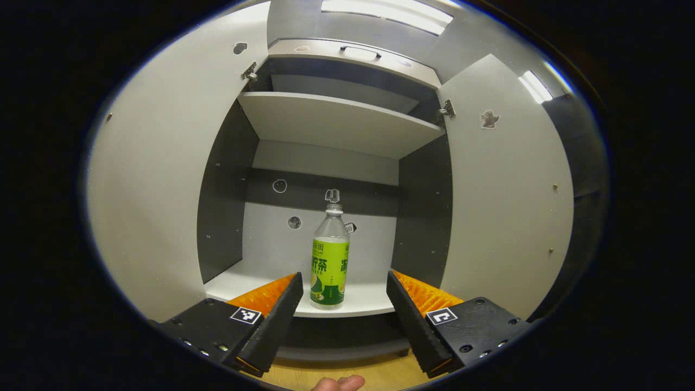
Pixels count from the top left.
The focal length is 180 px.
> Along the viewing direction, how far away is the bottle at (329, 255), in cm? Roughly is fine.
24
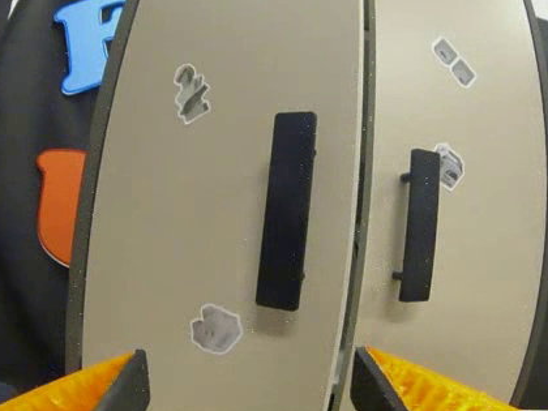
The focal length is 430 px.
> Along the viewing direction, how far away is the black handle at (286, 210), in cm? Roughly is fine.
30
